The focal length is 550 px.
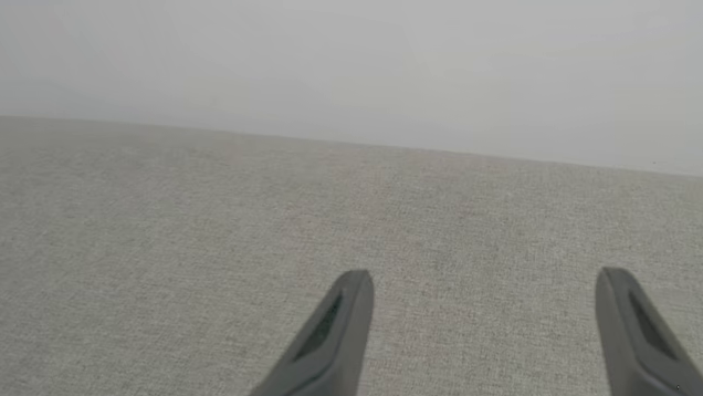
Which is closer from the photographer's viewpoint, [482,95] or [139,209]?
[139,209]

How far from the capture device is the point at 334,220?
1.155 feet

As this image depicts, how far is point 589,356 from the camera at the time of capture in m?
0.24

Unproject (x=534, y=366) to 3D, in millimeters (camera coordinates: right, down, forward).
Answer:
(82, 78, 240)

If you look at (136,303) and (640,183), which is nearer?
(136,303)

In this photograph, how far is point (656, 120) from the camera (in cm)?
53.5

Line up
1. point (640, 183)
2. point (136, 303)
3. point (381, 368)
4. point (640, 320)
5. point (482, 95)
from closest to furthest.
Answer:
point (640, 320) → point (381, 368) → point (136, 303) → point (640, 183) → point (482, 95)

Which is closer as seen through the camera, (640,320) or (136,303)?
(640,320)

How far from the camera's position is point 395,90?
1.996 ft

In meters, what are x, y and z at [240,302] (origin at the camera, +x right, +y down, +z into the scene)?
(-0.055, 0.053, 0.297)

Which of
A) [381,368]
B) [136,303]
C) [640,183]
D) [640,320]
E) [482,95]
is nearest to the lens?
[640,320]

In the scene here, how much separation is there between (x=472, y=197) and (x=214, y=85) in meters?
0.41

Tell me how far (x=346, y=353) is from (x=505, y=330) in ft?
0.63

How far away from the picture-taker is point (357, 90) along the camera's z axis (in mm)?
622

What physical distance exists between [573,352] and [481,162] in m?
0.20

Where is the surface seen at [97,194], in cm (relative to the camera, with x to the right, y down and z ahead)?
(-16.7, -0.3, 40.9)

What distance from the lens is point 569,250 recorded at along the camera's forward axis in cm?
30.8

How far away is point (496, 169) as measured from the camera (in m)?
0.41

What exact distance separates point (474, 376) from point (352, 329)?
0.17 m

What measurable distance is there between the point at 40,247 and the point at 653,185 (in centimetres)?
40.3

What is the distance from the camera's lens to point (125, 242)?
0.35m

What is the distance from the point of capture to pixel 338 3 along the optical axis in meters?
0.58

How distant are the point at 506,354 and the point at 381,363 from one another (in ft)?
0.19
